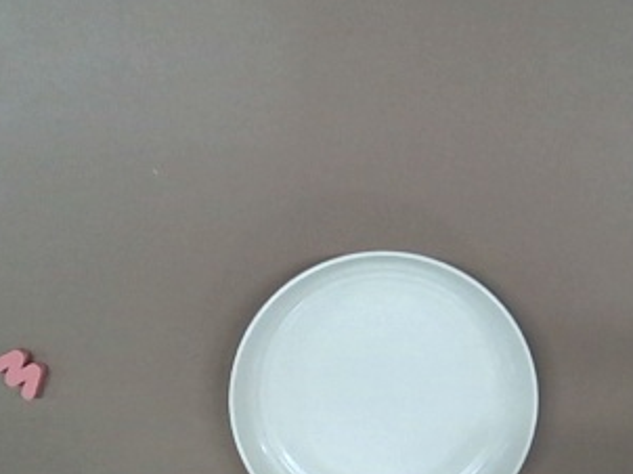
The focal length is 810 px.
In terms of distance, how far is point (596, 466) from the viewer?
1.729ft

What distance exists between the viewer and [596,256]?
0.513 m

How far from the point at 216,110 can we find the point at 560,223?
0.231 meters

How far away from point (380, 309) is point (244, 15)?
0.664 feet

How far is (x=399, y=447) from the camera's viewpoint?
53.6 centimetres

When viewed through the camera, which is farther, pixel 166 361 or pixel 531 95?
pixel 166 361

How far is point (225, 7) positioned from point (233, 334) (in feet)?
0.680

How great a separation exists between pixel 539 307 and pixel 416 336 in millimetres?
83

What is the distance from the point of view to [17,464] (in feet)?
1.855

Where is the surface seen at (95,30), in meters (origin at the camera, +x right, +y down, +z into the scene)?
(-0.136, -0.127, 0.529)

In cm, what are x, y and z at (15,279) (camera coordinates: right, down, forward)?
(-19.6, 2.9, 55.1)

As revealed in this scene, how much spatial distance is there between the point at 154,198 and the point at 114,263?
5.1cm

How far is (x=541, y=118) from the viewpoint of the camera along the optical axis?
0.508 meters

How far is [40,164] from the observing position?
1.777 feet

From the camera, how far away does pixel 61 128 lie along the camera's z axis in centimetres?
53.8

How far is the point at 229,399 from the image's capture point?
1.797ft

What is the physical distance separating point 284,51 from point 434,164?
118 millimetres

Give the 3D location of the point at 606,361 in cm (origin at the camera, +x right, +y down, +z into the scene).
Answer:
(19.3, 8.3, 51.9)

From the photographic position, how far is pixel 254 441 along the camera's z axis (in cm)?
53.4

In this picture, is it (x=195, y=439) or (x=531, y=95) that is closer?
(x=531, y=95)
